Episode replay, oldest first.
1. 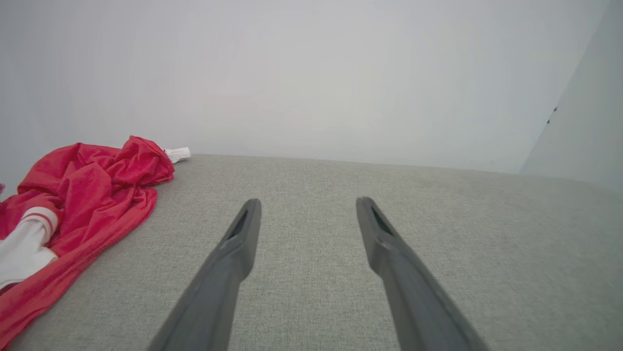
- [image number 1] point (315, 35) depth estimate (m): 0.502
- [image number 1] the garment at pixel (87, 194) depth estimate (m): 0.270
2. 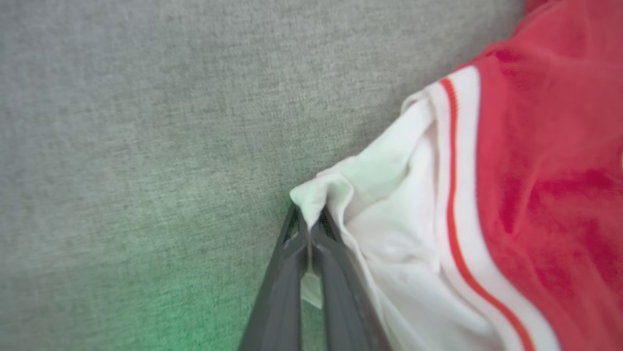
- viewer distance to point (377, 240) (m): 0.085
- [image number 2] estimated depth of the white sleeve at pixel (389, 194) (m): 0.086
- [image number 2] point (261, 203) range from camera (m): 0.084
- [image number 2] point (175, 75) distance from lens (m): 0.082
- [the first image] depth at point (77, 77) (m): 0.529
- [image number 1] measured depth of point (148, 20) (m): 0.477
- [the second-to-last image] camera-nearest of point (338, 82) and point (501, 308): point (501, 308)
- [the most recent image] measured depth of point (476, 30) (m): 0.089
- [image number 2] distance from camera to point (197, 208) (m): 0.079
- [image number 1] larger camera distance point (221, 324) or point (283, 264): point (283, 264)
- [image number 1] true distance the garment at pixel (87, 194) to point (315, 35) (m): 0.474
